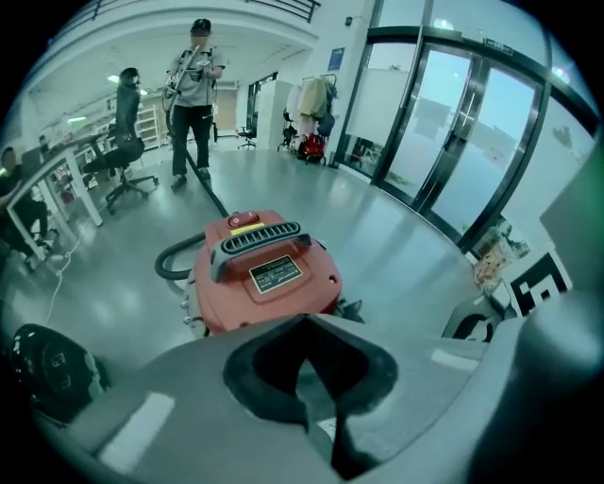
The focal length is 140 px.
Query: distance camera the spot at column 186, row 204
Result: 34.8 in.
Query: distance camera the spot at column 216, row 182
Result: 46.8 in.
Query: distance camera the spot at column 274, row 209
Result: 40.2 in.
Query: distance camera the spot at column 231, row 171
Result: 56.9 in.
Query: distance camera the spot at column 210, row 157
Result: 71.6 in.
